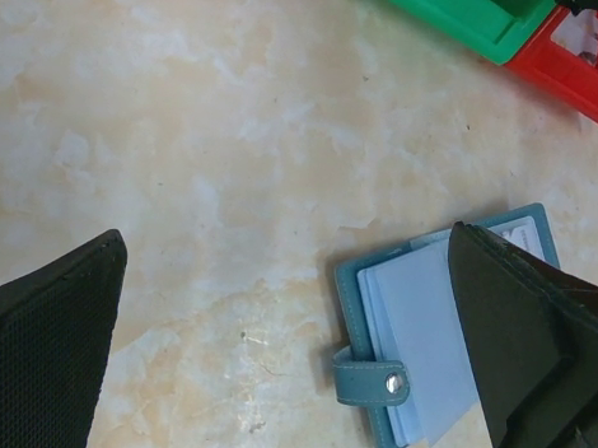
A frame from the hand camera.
(1) Estimate the left/right move needed to align the gripper with the card holder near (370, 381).
Solution: Right by 1.5 in.
(2) Report the distance the card holder lies ahead of the fingertips along the gripper's heading.
Solution: 0.5 in.
